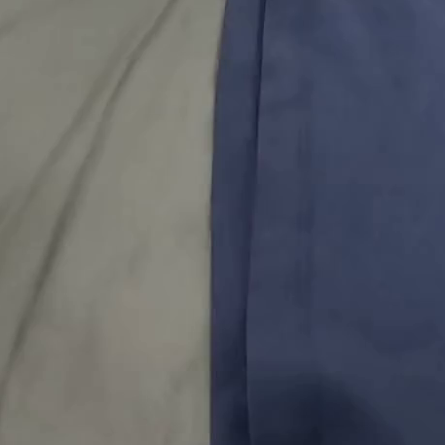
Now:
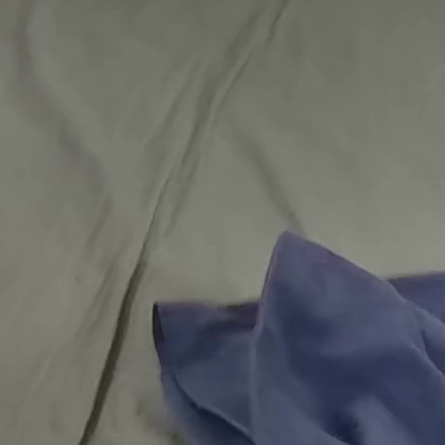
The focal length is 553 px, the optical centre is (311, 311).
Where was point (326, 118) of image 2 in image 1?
out of view
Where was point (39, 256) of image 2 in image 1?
out of view
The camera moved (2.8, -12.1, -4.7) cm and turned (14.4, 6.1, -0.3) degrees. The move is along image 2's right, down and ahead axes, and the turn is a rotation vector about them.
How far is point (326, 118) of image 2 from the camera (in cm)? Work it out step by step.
In image 1: out of view, so can't triangulate
Estimated depth ~ 46.8 cm
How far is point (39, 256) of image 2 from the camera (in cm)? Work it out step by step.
In image 1: out of view, so can't triangulate
Estimated depth ~ 32.1 cm
